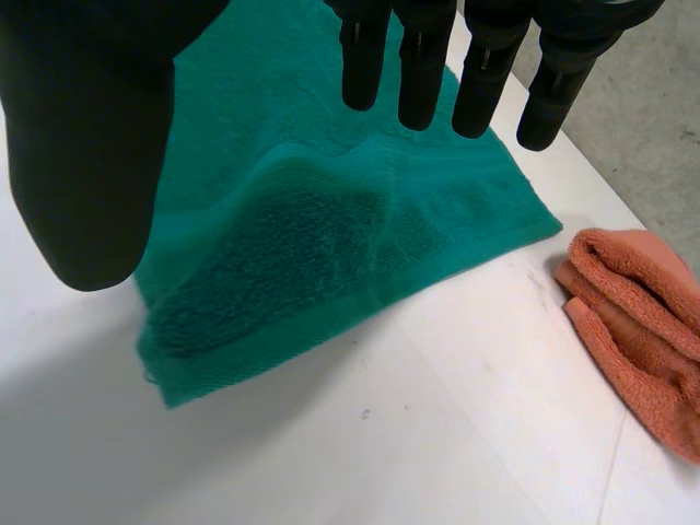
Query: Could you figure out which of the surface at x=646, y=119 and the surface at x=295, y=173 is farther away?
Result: the surface at x=646, y=119
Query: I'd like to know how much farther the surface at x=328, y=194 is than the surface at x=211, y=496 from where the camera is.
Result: 11 cm
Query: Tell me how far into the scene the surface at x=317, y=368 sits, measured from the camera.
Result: 19 cm
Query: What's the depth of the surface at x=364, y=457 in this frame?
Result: 18 cm
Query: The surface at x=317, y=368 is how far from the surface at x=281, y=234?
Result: 7 cm
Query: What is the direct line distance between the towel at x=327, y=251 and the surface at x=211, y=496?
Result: 13 cm
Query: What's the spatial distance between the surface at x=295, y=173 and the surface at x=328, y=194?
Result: 2 cm
